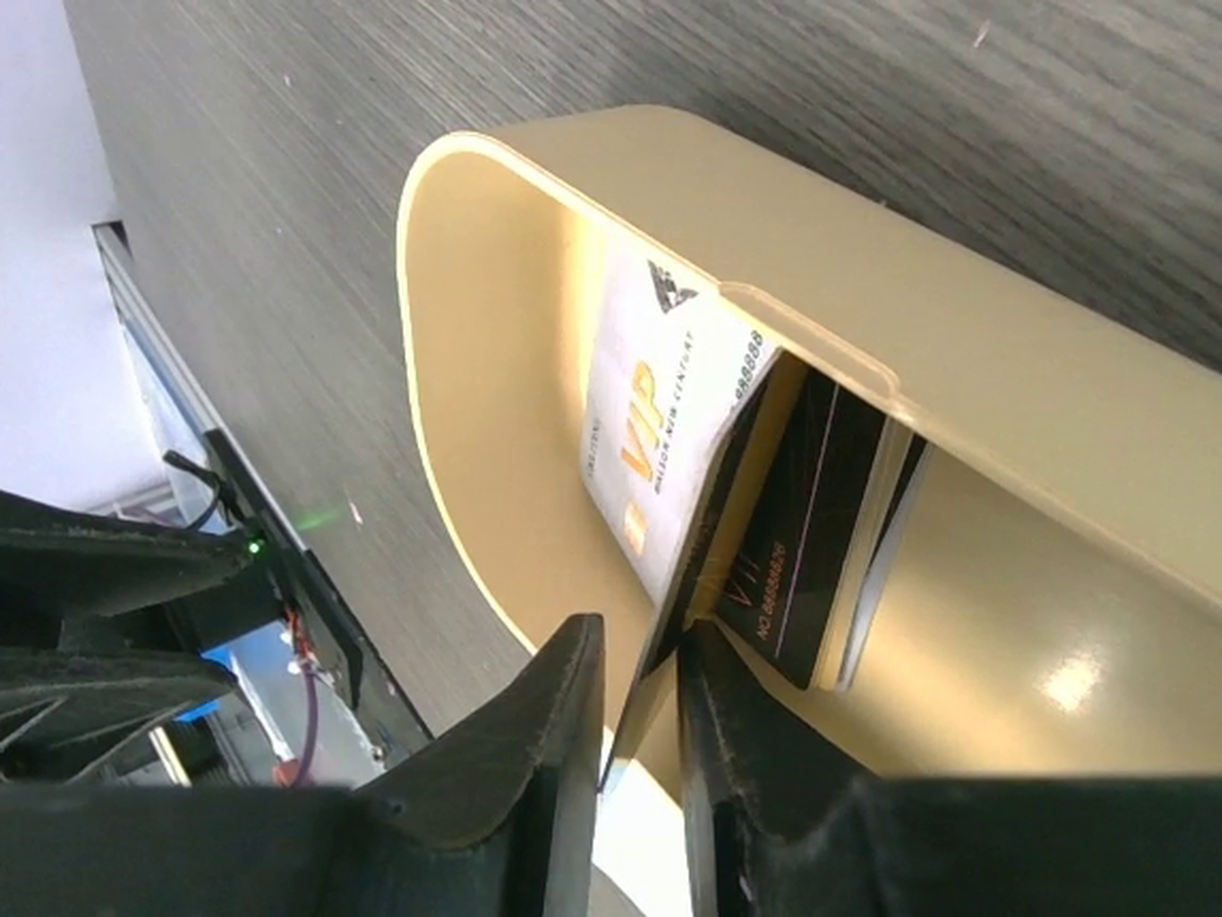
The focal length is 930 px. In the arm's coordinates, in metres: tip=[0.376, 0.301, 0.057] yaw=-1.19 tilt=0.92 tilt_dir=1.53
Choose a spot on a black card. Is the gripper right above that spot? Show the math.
Black card: at (815, 536)
Spot straight below the gripper: (759, 571)
Offset right in the image ≈ 0.009 m
Offset up in the image ≈ 0.010 m
Image right, in the arm's axes = (cos(yaw), sin(yaw)) = (cos(-1.19), sin(-1.19)) = (0.372, -0.928)
Image up, in the arm's axes = (-sin(yaw), cos(yaw)) = (0.928, 0.372)
Move = offset right × image right + offset up × image up = 0.009 × (0.372, -0.928) + 0.010 × (0.928, 0.372) = (0.013, -0.005) m
New position = tip + move = (0.376, 0.301) + (0.013, -0.005) = (0.389, 0.296) m
Distance to move = √(0.013² + (-0.005)²) = 0.014 m
Lined up (within 0.02 m)? 0.014 < 0.02, so yes
